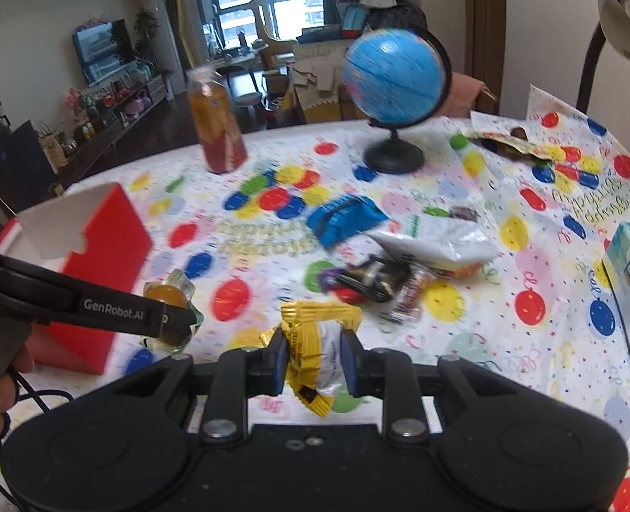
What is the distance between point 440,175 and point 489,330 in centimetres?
25.9

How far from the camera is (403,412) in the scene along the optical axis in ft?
0.203

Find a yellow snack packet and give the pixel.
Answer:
(316,346)

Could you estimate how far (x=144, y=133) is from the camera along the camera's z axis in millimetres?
2988

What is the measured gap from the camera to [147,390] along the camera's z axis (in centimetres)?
7.5

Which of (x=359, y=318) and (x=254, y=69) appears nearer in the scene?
(x=359, y=318)

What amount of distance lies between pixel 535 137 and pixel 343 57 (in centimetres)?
171.8

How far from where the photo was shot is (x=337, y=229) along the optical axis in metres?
0.347

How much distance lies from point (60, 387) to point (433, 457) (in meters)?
0.399

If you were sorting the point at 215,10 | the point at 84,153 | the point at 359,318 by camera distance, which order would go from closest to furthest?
the point at 359,318, the point at 84,153, the point at 215,10

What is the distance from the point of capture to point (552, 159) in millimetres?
416

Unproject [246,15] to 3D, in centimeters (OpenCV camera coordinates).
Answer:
(-101.9, -356.8, 369.2)

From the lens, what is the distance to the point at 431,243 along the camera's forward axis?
282 millimetres

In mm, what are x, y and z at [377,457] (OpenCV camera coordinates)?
(11, 36, 49)

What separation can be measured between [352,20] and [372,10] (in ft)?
4.624

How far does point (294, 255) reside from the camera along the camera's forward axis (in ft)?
1.180

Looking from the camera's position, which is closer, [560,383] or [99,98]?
[560,383]

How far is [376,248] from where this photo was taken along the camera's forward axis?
35.1 centimetres
